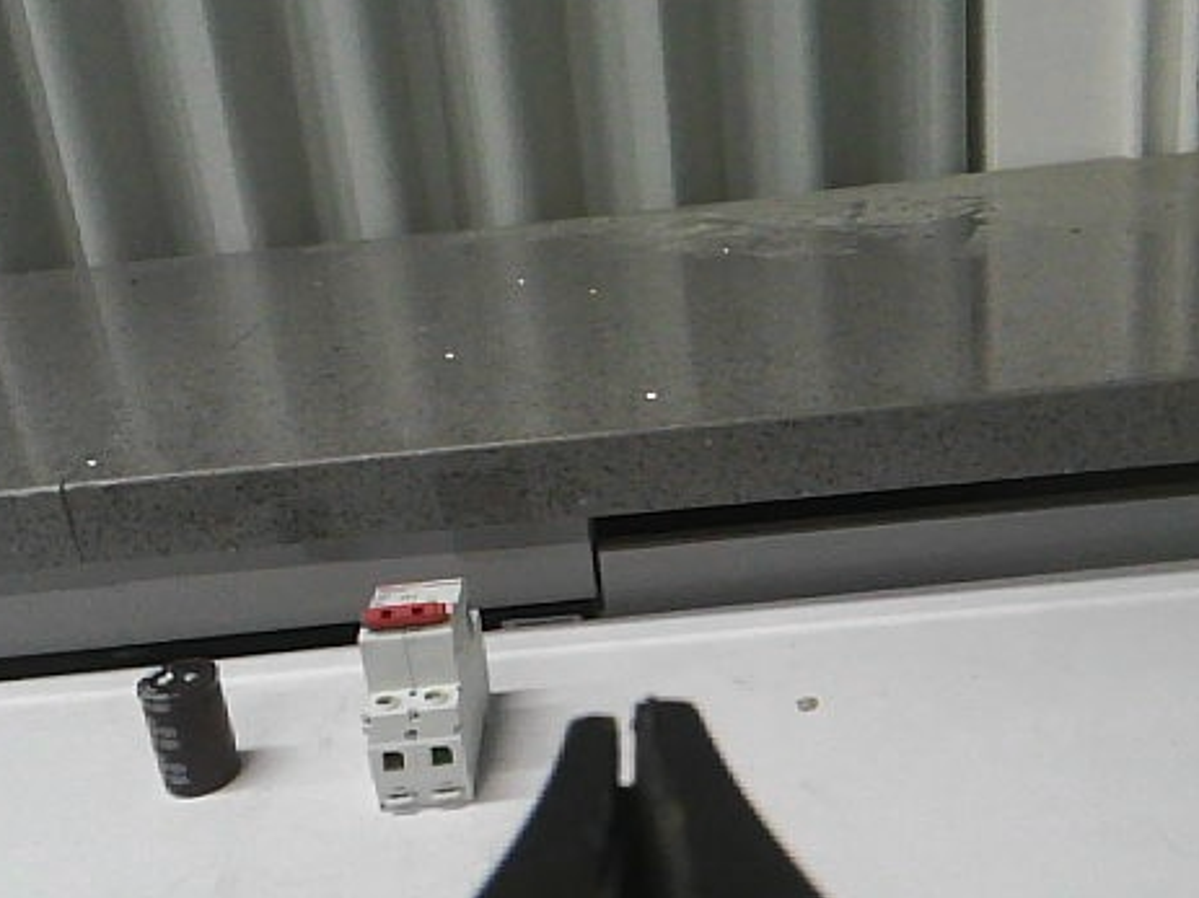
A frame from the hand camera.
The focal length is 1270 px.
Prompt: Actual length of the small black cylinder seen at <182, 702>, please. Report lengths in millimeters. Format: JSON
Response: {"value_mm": 51}

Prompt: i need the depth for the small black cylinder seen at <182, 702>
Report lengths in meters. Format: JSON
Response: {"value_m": 0.483}

